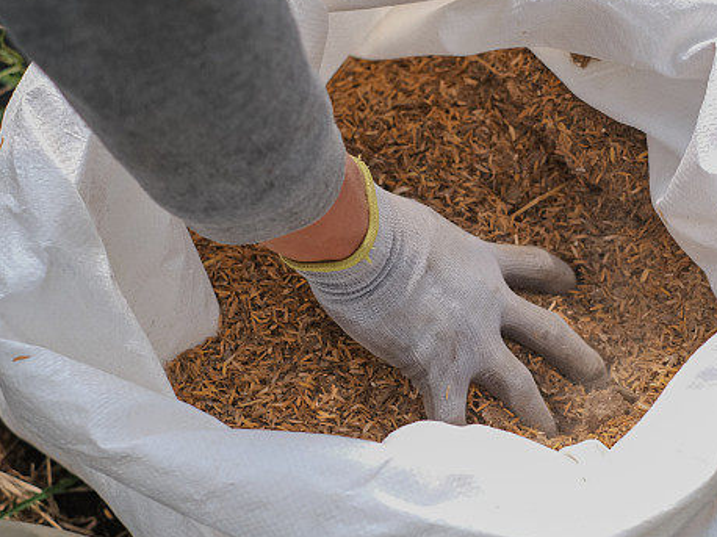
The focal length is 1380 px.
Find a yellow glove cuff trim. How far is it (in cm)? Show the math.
Position in the image: (363, 245)
Endpoints: (321, 271), (376, 191)
Span in the image = sqrt((376 - 321)**2 + (271 - 191)**2) = 97 px
Actual span ~ 5.4 cm
Depth = focal length * actual span / span in the image = 1380 * 5.4 / 97 = 76.8 cm
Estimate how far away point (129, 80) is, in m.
0.555
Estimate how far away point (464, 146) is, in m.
0.910
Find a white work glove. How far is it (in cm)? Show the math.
Position in the image: (453, 310)
Endpoints: (287, 260), (600, 385)
Span in the image = sqrt((600 - 287)**2 + (385 - 260)**2) = 337 px
Actual span ~ 20.1 cm
Depth = focal length * actual span / span in the image = 1380 * 20.1 / 337 = 82.3 cm
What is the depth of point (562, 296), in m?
0.906
